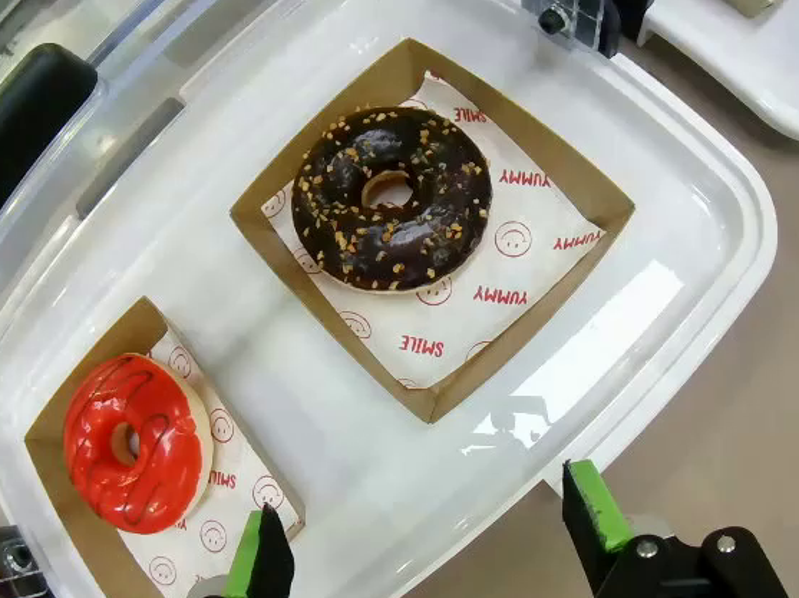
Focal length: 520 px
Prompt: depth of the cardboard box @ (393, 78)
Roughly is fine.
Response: ~24 centimeters.

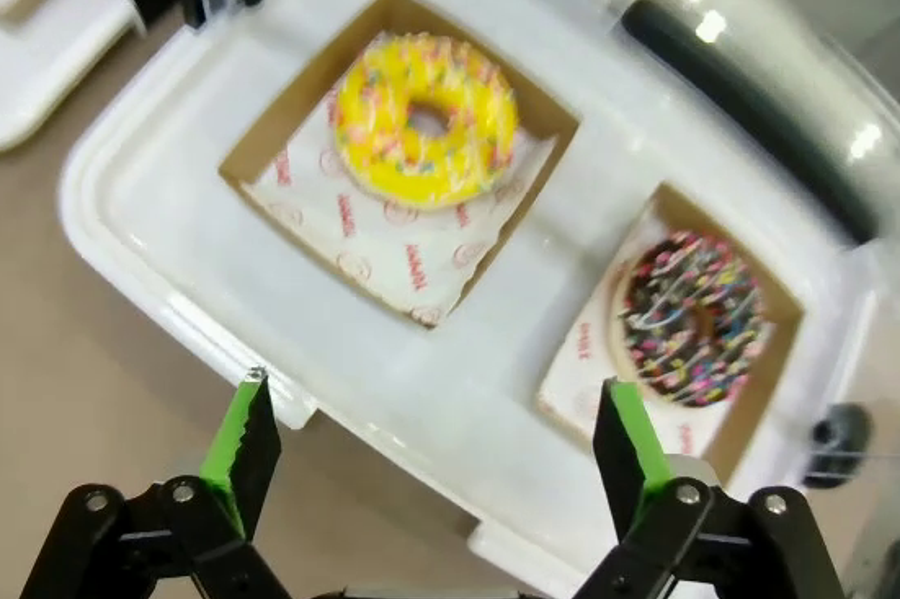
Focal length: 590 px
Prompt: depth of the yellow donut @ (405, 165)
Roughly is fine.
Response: ~28 centimeters.

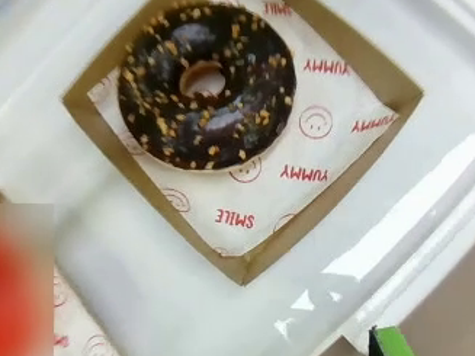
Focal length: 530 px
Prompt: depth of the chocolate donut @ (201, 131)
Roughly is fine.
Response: ~25 centimeters.

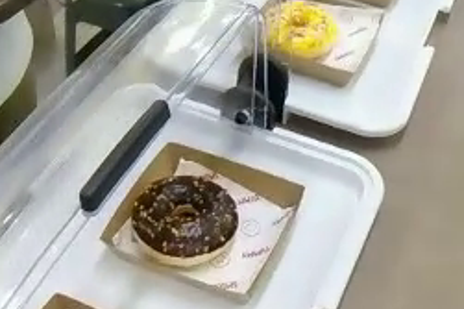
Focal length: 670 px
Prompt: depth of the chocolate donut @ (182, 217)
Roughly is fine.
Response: ~57 centimeters.

